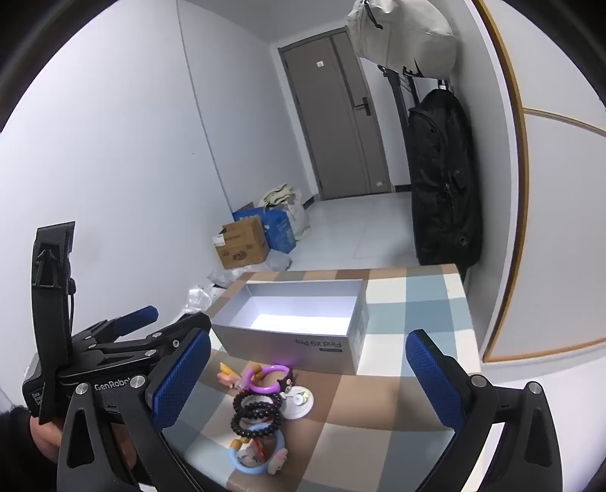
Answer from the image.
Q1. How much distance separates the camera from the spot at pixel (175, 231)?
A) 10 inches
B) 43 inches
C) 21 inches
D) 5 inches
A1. B)

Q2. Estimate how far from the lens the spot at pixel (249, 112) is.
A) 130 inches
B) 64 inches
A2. B)

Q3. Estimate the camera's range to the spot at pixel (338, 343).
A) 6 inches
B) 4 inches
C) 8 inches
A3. C)

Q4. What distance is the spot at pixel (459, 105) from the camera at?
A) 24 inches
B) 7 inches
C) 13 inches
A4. C)

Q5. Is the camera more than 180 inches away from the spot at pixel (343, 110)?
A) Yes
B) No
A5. B)

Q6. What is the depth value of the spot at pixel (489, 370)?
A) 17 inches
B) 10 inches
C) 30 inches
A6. A)

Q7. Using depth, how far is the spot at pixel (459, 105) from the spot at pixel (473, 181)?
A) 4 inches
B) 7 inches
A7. B)

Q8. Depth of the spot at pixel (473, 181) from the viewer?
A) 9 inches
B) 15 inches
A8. B)

